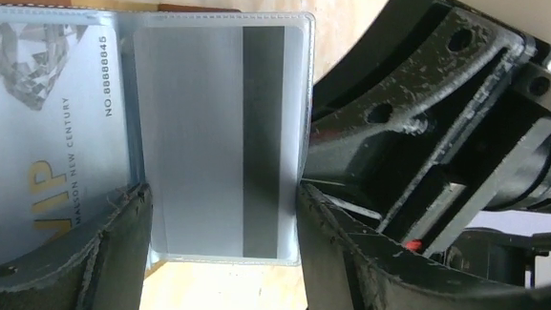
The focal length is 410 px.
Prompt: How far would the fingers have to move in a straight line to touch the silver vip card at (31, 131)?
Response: about 2.7 in

